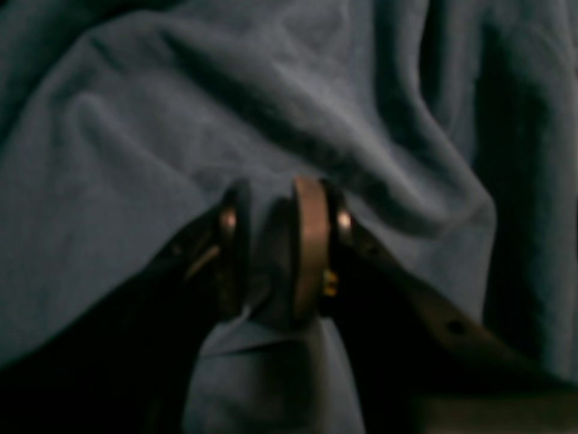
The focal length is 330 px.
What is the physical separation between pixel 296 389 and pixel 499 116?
0.144 meters

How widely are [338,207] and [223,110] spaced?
56 millimetres

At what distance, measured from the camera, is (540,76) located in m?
0.141

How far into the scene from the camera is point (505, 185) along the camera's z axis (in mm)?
151

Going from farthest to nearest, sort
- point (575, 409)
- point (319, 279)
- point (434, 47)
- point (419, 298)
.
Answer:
point (434, 47), point (319, 279), point (419, 298), point (575, 409)

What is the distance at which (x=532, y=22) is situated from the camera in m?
0.140

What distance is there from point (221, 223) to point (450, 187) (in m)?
0.096

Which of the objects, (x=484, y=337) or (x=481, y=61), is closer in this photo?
(x=484, y=337)

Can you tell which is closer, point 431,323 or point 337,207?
point 431,323

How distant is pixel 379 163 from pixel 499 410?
0.100 metres

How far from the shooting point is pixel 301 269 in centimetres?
9.4

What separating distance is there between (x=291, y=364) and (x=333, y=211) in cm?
5.6

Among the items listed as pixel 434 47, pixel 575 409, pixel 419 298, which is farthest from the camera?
pixel 434 47

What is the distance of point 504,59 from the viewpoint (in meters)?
0.146

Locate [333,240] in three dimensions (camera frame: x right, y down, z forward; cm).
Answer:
(1.3, 0.7, 9.4)

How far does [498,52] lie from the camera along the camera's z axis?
0.477 ft

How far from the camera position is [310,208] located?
0.312ft

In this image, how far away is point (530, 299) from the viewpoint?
0.485 ft

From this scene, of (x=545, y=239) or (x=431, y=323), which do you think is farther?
(x=545, y=239)

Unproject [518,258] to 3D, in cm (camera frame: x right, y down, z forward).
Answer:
(10.2, 1.9, 14.9)

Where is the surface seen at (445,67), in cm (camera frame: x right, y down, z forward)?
(6.7, -6.4, 14.3)

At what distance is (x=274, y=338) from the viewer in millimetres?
111
